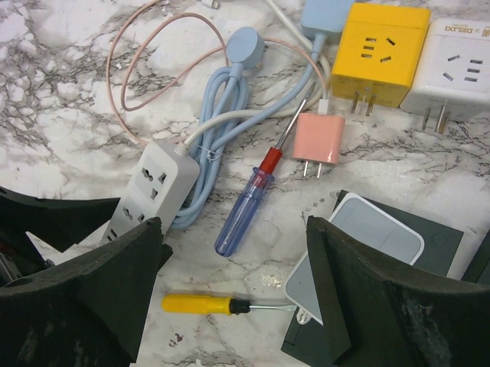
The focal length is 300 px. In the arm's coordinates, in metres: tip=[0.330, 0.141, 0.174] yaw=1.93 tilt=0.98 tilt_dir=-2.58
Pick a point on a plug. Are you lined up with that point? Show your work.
Plug: pixel (449, 89)
Going straight down, the gripper lands at: (289, 216)
Offset right in the image: about 0.129 m
Offset up in the image: about 0.090 m
Image right, in the arm's axes = (cos(yaw), sin(yaw)) = (cos(1.93), sin(1.93)) = (-0.352, 0.936)
Image up, in the arm's axes = (-sin(yaw), cos(yaw)) = (-0.936, -0.352)
Move = offset right * image right + offset up * image up = 0.129 * (-0.352, 0.936) + 0.090 * (-0.936, -0.352) = (-0.130, 0.089) m
New position = tip + move = (0.330, 0.141) + (-0.130, 0.089) = (0.200, 0.230) m
Distance to move = sqrt((-0.130)^2 + 0.089^2) = 0.158 m
Lined up (within 0.02 m)? 0.158 >= 0.02, so no
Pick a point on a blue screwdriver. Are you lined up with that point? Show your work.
Blue screwdriver: pixel (237, 223)
Going straight down, the gripper lands at: (289, 216)
Offset right in the image: about -0.048 m
Offset up in the image: about -0.006 m
Image right, in the arm's axes = (cos(yaw), sin(yaw)) = (cos(1.93), sin(1.93)) = (-0.352, 0.936)
Image up, in the arm's axes = (-sin(yaw), cos(yaw)) = (-0.936, -0.352)
Move = offset right * image right + offset up * image up = -0.048 * (-0.352, 0.936) + (-0.006) * (-0.936, -0.352) = (0.023, -0.043) m
New position = tip + move = (0.330, 0.141) + (0.023, -0.043) = (0.353, 0.098) m
Distance to move = sqrt(0.023^2 + (-0.043)^2) = 0.049 m
Lined up (within 0.02 m)? 0.049 >= 0.02, so no
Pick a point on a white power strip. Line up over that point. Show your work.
White power strip: pixel (162, 181)
Going straight down, the gripper lands at: (289, 216)
Offset right in the image: about -0.108 m
Offset up in the image: about 0.035 m
Image right, in the arm's axes = (cos(yaw), sin(yaw)) = (cos(1.93), sin(1.93)) = (-0.352, 0.936)
Image up, in the arm's axes = (-sin(yaw), cos(yaw)) = (-0.936, -0.352)
Move = offset right * image right + offset up * image up = -0.108 * (-0.352, 0.936) + 0.035 * (-0.936, -0.352) = (0.005, -0.113) m
New position = tip + move = (0.330, 0.141) + (0.005, -0.113) = (0.335, 0.028) m
Distance to move = sqrt(0.005^2 + (-0.113)^2) = 0.113 m
Already lined up (within 0.02 m)? 0.113 >= 0.02, so no
